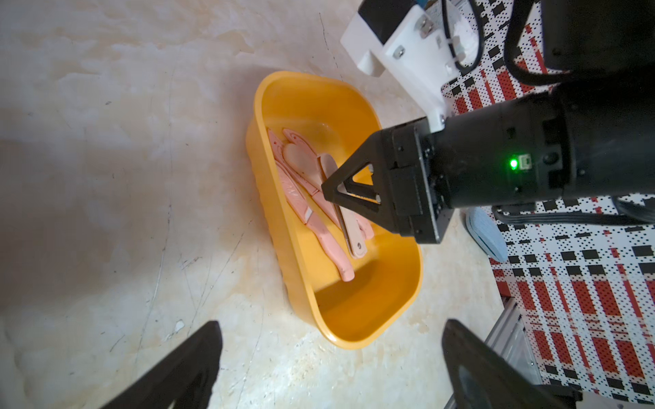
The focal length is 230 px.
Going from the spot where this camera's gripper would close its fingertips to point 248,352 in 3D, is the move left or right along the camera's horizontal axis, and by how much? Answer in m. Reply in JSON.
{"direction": "left", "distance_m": 0.071}

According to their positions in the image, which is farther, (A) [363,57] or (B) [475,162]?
(A) [363,57]

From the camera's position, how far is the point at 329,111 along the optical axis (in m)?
0.30

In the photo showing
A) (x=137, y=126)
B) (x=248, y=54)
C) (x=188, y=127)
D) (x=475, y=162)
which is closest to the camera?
(x=475, y=162)

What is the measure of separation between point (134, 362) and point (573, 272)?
74.9cm

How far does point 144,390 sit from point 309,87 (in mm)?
246

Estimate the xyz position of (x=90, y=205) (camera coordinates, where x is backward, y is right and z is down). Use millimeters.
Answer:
(-160, -168, 2)

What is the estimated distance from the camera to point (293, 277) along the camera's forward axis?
0.655 ft

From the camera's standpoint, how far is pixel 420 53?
0.472 feet

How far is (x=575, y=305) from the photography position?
505 millimetres

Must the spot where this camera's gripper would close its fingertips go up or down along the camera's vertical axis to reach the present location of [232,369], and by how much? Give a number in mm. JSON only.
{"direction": "down", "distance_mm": 79}

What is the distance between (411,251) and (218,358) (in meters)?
0.24

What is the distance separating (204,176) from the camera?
0.21 metres

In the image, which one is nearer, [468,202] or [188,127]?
[468,202]

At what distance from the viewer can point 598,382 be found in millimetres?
492

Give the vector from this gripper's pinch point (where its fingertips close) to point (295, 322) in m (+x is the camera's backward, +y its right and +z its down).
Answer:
(-0.135, -0.035, 0.063)

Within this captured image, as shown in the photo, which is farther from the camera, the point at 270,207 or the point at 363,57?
the point at 270,207

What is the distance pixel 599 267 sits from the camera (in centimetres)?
47.0

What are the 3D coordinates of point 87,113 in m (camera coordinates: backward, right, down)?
(-0.170, -0.181, -0.062)

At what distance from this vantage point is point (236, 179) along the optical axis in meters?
0.23

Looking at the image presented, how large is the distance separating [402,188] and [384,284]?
185mm

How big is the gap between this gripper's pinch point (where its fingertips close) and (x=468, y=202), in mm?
109

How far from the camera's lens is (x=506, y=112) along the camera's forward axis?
12.3 centimetres

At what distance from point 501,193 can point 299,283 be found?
0.15 metres

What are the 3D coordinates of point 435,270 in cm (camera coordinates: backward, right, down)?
(-40.2, 18.3, 11.2)

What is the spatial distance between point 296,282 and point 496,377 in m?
0.15

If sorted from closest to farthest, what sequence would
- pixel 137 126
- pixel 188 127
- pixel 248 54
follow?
1. pixel 137 126
2. pixel 188 127
3. pixel 248 54
